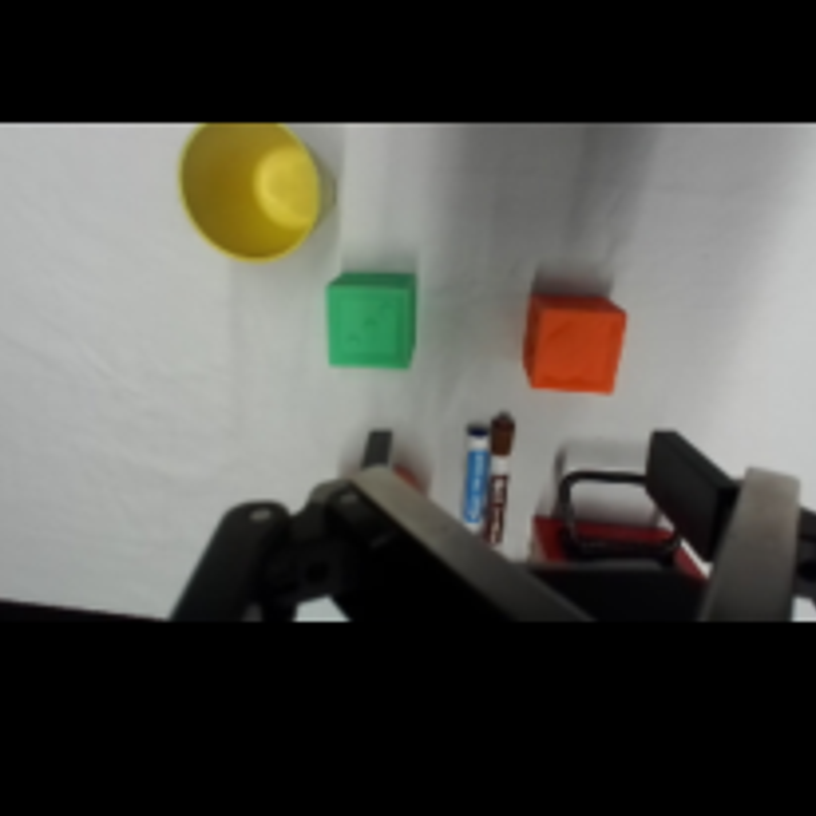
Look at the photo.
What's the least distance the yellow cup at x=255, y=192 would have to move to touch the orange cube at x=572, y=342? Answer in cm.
14.3
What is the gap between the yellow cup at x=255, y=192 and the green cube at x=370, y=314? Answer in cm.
3.0
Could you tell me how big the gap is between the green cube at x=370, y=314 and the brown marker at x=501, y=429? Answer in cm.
9.4
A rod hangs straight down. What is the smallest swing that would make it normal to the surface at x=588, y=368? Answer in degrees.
2
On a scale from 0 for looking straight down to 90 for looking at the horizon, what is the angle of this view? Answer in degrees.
24
